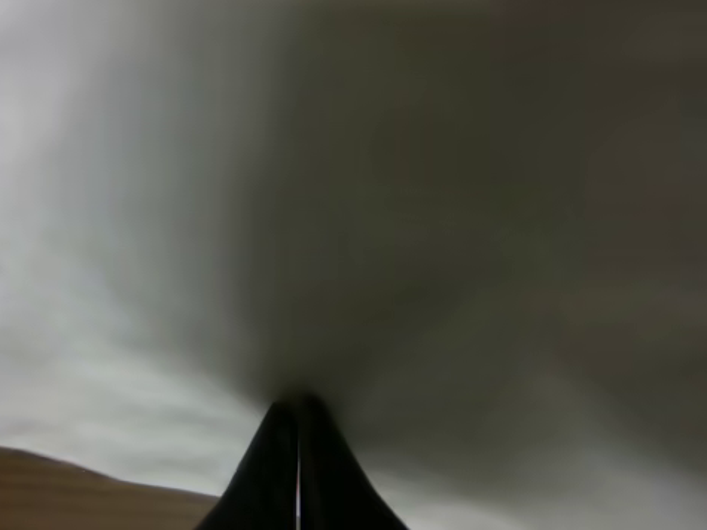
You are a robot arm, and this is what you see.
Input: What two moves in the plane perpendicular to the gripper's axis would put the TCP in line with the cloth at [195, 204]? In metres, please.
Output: Left 0.018 m, then up 0.044 m
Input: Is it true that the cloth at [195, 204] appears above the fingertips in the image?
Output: Yes
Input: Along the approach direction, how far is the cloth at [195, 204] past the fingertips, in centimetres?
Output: 1.1 cm
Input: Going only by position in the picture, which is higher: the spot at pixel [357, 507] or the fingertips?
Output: The fingertips
